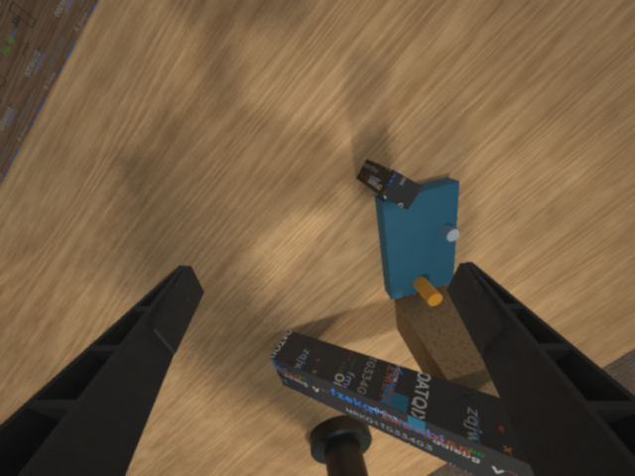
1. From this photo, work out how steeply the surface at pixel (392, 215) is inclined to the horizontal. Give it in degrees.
About 0°
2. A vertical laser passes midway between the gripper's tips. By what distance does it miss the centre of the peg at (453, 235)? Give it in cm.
About 12.6cm
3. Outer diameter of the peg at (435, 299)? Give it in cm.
About 1.3cm
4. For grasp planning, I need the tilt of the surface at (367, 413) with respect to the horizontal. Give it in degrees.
About 38°
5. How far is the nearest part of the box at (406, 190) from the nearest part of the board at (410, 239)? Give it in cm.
About 0.5cm
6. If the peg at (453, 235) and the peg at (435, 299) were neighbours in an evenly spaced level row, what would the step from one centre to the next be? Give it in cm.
About 5.5cm
